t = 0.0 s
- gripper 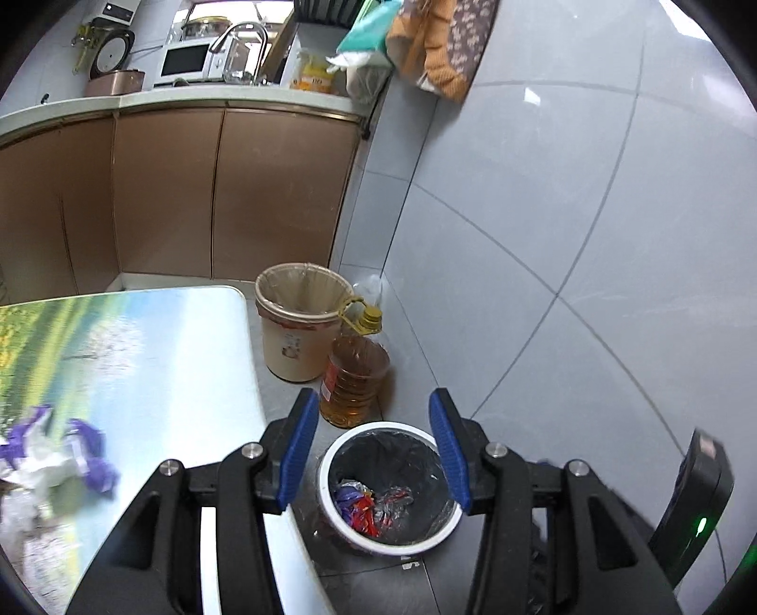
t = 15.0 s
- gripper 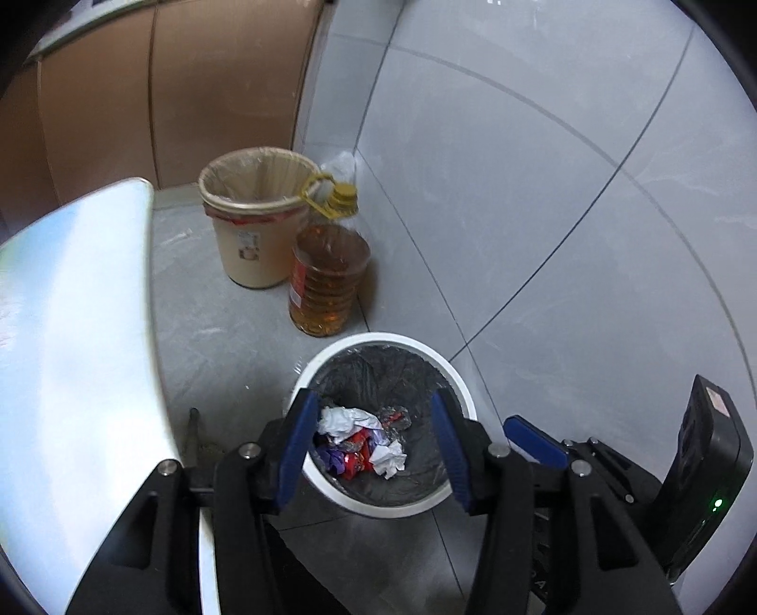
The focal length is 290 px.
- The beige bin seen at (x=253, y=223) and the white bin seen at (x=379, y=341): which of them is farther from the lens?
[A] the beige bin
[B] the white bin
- A
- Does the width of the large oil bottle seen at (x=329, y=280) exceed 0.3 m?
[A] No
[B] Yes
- A
